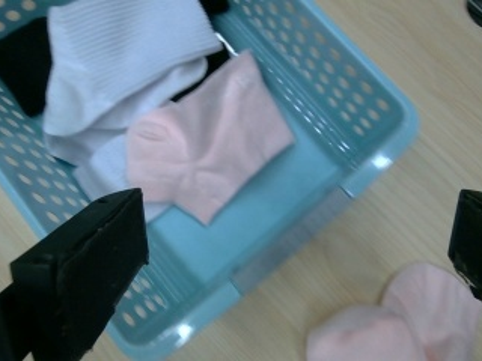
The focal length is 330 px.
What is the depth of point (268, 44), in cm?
27.5
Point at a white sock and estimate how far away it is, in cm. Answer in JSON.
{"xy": [118, 57], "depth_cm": 23.9}
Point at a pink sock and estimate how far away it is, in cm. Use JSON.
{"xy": [208, 148], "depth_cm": 24.2}
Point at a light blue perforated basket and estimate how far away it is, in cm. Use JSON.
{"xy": [369, 113], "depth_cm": 22.3}
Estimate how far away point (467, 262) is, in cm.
8.6
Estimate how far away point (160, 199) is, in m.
0.24
